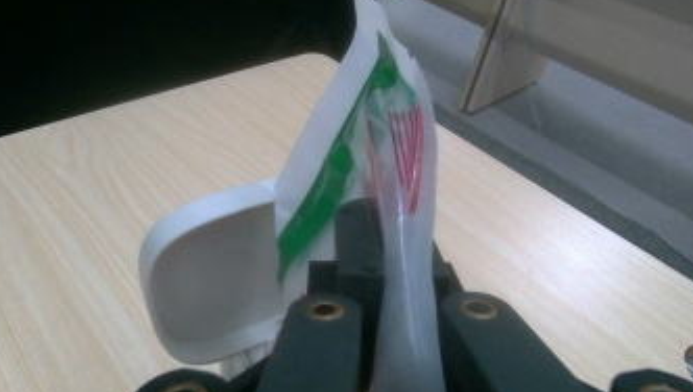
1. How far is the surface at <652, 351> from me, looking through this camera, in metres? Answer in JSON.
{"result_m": 0.339}
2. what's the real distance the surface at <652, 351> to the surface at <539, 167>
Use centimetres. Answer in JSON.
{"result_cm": 136.8}
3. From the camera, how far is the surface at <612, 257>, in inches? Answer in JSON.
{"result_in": 16.1}
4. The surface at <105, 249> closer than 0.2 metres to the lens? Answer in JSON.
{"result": false}
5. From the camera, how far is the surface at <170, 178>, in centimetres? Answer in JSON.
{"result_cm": 40.6}
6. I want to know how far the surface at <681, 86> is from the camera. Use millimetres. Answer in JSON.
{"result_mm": 1277}
